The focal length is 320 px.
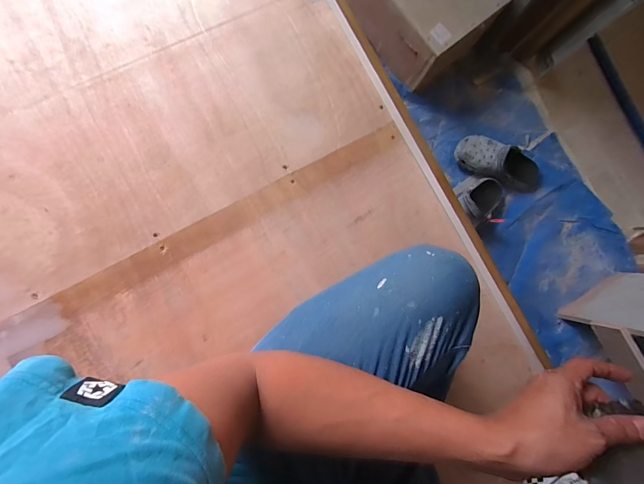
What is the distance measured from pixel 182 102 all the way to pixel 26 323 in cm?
43.8

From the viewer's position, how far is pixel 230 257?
55.1cm

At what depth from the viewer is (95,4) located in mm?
549

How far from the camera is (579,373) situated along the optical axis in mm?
297

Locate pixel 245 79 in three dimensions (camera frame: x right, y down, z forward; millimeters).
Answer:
(-137, -292, 571)

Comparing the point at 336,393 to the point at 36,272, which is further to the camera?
the point at 36,272

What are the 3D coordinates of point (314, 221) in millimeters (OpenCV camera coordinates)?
(-13, -37, 570)

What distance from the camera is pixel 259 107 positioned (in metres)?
0.573

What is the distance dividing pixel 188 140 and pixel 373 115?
337mm

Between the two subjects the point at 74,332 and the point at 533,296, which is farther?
the point at 533,296

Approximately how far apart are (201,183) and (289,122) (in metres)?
0.192

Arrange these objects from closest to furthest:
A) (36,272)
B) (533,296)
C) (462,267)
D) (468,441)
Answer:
(468,441) < (462,267) < (36,272) < (533,296)

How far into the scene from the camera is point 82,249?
52.2 centimetres

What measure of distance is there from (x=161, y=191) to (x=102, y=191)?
95mm

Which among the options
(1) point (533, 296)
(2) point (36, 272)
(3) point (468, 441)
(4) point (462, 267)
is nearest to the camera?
(3) point (468, 441)

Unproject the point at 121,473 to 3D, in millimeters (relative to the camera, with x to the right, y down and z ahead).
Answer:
(-92, 106, 145)

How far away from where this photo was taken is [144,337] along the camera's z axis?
522mm

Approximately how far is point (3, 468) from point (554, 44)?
133.5 centimetres

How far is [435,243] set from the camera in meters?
0.591

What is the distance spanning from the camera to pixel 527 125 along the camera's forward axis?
1.012 m

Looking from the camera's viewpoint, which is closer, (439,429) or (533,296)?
(439,429)

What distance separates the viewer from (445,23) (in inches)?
32.29

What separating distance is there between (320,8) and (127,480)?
72.0cm
